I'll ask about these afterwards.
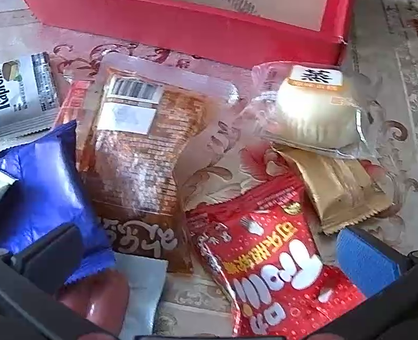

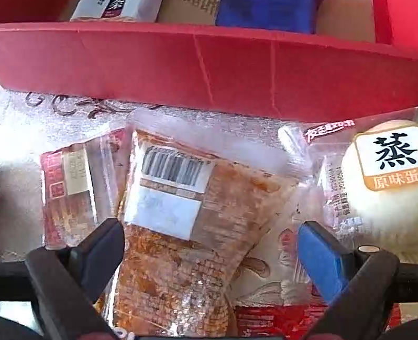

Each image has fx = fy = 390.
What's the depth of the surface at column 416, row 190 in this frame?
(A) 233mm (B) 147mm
B

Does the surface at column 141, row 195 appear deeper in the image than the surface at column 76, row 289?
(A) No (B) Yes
B

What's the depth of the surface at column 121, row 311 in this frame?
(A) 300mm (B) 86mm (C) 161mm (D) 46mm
C

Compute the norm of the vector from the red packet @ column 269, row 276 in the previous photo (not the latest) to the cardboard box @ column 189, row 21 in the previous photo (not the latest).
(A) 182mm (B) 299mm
A

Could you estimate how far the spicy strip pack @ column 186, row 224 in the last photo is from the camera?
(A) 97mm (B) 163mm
B

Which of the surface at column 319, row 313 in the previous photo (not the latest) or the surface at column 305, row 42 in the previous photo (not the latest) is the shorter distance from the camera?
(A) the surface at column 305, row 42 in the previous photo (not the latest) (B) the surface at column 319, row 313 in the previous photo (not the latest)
B

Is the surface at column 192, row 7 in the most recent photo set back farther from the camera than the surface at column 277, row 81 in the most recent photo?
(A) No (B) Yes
B

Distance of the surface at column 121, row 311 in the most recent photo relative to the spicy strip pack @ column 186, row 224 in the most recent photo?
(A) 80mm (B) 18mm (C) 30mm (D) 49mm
D

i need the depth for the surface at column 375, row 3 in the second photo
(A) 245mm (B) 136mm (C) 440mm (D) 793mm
A

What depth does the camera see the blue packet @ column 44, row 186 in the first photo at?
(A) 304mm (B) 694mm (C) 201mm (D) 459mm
C

